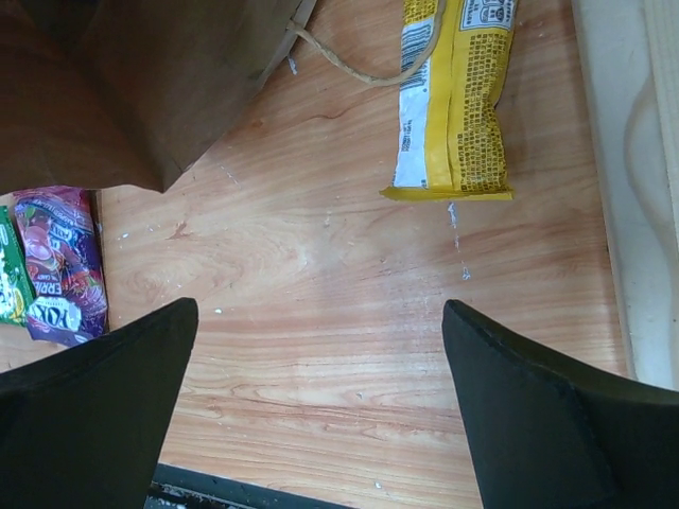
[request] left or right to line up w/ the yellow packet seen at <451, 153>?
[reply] right
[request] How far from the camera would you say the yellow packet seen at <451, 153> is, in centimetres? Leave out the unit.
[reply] 18.9
